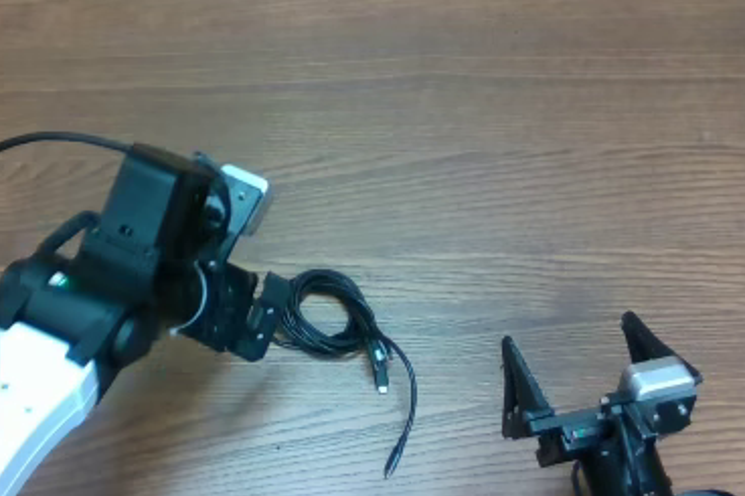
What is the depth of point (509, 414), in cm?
74.0
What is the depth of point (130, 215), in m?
0.559
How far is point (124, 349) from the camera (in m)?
0.519
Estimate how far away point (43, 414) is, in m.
0.478
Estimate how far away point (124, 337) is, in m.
0.518
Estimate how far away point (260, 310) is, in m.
0.686
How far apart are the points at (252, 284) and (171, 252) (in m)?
0.097
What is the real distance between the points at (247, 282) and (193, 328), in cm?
5.7
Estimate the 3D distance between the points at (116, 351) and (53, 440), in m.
0.059
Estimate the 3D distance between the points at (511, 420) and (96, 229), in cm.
36.9
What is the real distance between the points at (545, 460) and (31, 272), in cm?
42.3
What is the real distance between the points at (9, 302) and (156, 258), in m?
0.095
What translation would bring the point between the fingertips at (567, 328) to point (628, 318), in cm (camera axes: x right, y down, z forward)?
4.7, -0.8, -0.5
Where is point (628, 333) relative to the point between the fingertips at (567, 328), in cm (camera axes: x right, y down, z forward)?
5.0, 0.3, 0.1
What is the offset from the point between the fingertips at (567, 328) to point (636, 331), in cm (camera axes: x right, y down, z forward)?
5.0, 0.1, -1.4
